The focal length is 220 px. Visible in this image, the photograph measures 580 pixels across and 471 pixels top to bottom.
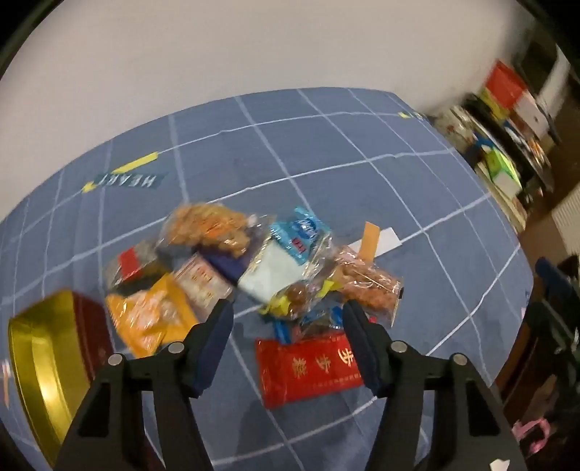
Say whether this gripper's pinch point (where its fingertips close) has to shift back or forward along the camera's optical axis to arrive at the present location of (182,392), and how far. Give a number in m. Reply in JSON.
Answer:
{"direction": "back", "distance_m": 0.078}

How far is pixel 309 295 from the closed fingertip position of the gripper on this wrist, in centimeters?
4.6

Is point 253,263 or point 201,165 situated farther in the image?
point 201,165

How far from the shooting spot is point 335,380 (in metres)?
0.15

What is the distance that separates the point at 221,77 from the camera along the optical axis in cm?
29.6

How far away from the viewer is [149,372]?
0.191ft

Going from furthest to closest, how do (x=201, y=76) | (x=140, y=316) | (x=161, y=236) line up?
(x=201, y=76) → (x=161, y=236) → (x=140, y=316)

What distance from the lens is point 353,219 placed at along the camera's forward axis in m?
0.24

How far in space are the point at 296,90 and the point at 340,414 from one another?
51.0 cm

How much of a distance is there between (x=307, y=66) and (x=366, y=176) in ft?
0.91

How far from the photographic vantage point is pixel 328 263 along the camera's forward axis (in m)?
0.20

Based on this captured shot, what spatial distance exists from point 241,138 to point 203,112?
0.380 feet

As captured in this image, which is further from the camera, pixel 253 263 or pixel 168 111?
pixel 168 111

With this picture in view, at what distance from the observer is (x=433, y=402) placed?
0.497 ft

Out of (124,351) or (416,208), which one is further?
(416,208)

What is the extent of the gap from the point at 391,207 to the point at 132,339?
0.31 meters

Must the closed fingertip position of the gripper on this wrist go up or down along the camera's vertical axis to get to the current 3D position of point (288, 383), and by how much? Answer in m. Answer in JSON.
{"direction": "down", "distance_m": 0.071}

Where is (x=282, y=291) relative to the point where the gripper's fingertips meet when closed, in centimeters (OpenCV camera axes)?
(-0.5, 0.1, 4.6)

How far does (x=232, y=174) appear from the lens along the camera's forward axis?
0.830 ft

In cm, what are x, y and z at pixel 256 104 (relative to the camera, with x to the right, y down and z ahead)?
(-5.7, -25.1, 33.3)

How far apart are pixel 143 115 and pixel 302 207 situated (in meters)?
0.34

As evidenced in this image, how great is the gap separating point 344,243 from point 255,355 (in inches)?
5.47

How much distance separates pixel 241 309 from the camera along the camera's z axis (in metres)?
0.18

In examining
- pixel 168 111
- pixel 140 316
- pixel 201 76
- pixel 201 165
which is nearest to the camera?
pixel 140 316

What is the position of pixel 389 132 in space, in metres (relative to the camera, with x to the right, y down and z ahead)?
(0.184, -0.208, 0.341)

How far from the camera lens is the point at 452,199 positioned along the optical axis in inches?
11.15

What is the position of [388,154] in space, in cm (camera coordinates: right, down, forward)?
(15.7, -14.6, 30.7)
